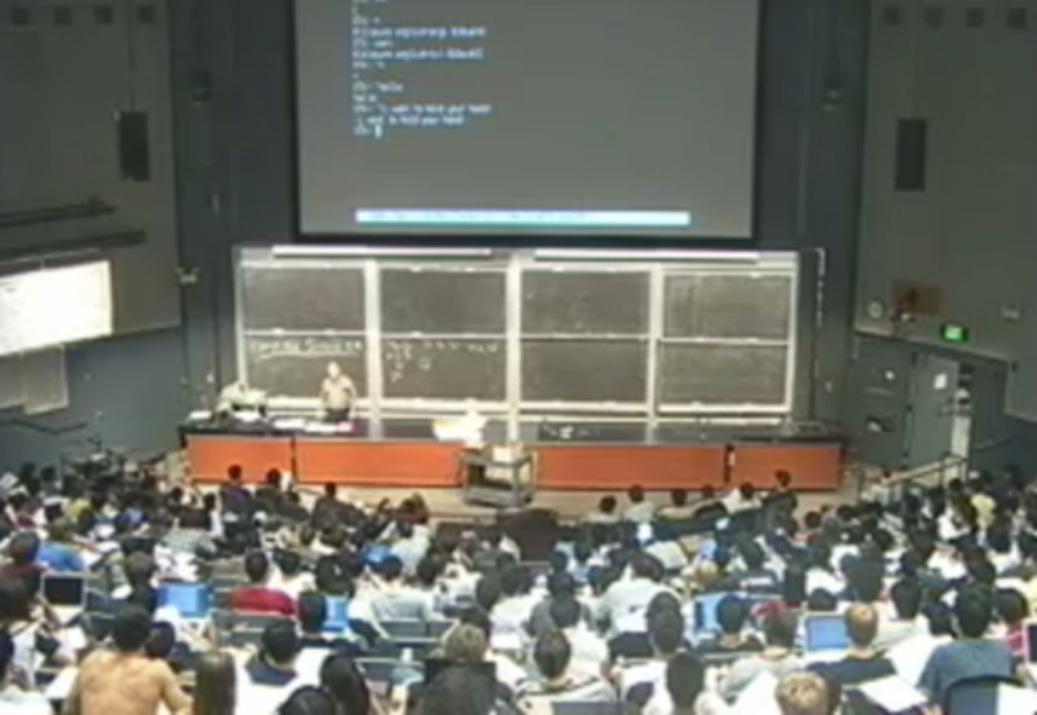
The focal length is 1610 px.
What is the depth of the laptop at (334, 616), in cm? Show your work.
Edges: (336, 595), (336, 632)
Physical size ≈ 22.7 cm
Size in the image = 632 − 595 = 37 px
Depth = focal length × physical size ÷ size in the image = 1610 × 22.7 ÷ 37 = 987.8 cm
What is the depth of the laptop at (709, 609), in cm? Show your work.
Edges: (711, 592), (711, 633)
Physical size ≈ 24.3 cm
Size in the image = 633 − 592 = 41 px
Depth = focal length × physical size ÷ size in the image = 1610 × 24.3 ÷ 41 = 954.2 cm
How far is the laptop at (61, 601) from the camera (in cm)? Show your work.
Edges: (63, 572), (63, 624)
Physical size ≈ 31.8 cm
Size in the image = 624 − 572 = 52 px
Depth = focal length × physical size ÷ size in the image = 1610 × 31.8 ÷ 52 = 984.6 cm
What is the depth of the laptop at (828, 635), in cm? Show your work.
Edges: (803, 632), (846, 633)
Physical size ≈ 24.3 cm
Size in the image = √((846 − 803)² + (633 − 632)²) = 43 px
Depth = focal length × physical size ÷ size in the image = 1610 × 24.3 ÷ 43 = 909.8 cm
